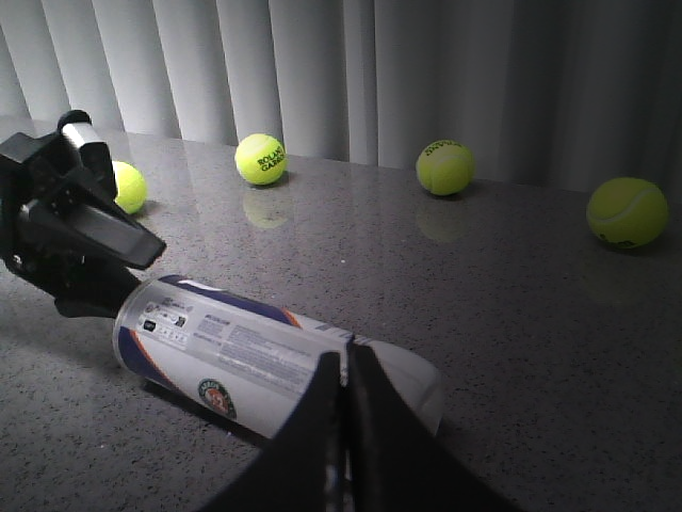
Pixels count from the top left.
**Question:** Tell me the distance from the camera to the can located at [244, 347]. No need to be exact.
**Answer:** 31cm

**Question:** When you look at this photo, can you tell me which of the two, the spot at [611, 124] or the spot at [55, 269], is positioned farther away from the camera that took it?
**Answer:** the spot at [611, 124]

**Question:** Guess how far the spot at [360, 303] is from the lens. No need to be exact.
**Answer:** 45cm

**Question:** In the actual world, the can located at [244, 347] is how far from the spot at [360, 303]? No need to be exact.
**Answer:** 16cm

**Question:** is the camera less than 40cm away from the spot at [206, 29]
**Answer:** no

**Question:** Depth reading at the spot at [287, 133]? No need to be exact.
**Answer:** 83cm

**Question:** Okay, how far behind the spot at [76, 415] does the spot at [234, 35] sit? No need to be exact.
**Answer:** 43cm

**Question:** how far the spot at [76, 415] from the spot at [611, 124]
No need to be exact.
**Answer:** 60cm

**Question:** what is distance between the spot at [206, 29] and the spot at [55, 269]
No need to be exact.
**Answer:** 59cm

